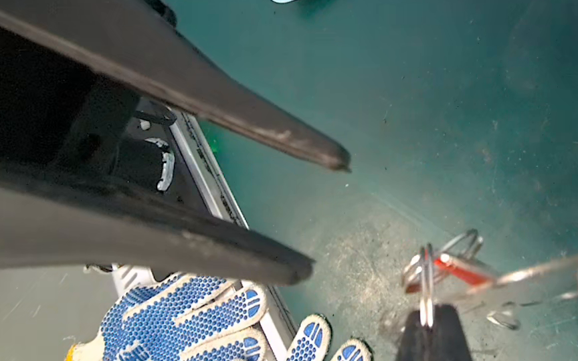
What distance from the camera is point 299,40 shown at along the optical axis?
46.5 centimetres

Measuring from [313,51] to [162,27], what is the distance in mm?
353

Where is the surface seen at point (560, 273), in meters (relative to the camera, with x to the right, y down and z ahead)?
(0.179, 0.062, 0.284)

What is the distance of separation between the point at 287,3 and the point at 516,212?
0.317m

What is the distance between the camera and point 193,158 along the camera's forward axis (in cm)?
52.2

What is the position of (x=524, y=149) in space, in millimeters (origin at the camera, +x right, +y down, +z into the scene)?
(171, -18, 307)

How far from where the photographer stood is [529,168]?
0.996 ft

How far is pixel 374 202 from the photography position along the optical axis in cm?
38.1

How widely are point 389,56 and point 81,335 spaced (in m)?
0.397

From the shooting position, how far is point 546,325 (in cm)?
28.7

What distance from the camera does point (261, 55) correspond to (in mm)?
493

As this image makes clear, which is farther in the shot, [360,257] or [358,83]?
[358,83]

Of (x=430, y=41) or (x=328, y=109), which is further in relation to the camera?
(x=328, y=109)

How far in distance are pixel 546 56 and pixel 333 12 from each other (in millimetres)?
221

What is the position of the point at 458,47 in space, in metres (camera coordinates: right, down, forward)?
(0.140, -0.102, 0.351)

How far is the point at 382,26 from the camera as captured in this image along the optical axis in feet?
1.323

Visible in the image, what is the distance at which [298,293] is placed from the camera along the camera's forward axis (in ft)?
1.362

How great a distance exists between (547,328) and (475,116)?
0.147m

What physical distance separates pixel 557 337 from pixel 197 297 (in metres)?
0.303

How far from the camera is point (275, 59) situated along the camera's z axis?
1.573 ft
